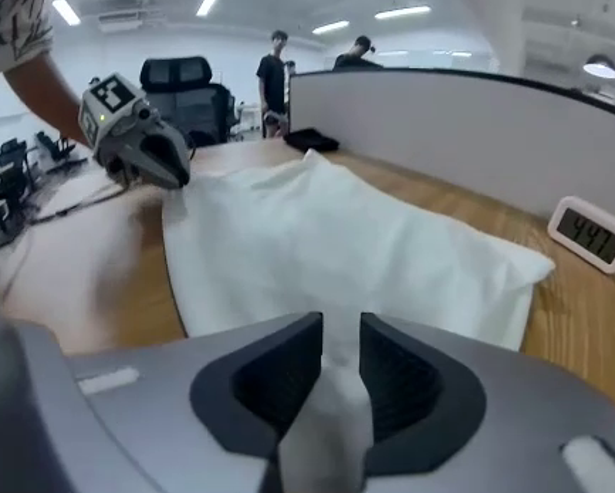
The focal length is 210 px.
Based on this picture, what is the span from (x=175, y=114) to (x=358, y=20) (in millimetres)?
6324

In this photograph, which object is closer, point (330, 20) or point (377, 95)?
point (377, 95)

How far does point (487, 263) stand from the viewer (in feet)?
0.57

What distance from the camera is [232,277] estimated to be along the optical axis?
192 millimetres

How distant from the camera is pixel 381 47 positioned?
3853mm

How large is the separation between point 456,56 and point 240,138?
17.193ft

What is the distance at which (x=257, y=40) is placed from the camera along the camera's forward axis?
415.1cm

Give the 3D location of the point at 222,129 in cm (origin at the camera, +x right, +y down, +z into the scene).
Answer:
(-47.6, -60.3, 103.1)

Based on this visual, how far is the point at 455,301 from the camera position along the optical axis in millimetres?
151

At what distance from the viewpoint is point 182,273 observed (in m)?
0.20

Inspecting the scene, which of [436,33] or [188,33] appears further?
[188,33]

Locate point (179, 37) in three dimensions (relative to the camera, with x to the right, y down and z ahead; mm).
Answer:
(-3209, -4543, 3273)

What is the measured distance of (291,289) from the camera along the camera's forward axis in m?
0.18

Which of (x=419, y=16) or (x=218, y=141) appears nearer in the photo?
(x=218, y=141)

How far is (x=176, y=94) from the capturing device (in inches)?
33.33

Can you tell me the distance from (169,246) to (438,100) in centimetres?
54.3

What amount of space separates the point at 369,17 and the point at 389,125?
6.40m

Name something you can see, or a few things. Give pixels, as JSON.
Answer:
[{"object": "shirt", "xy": [344, 240]}]
